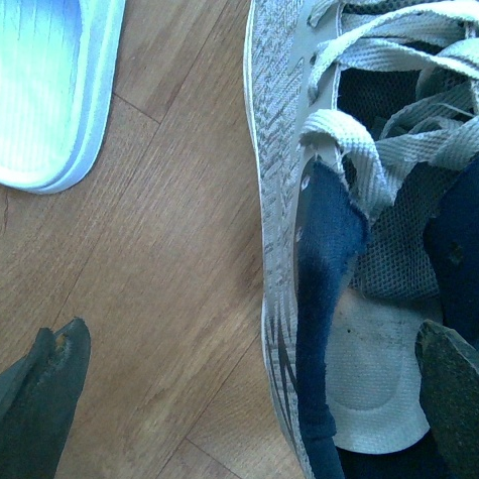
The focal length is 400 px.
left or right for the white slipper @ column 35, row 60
left
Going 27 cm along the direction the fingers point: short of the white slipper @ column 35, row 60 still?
No.
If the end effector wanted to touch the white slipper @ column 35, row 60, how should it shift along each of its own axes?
Left 10.0 cm; up 5.0 cm; forward 14.8 cm.
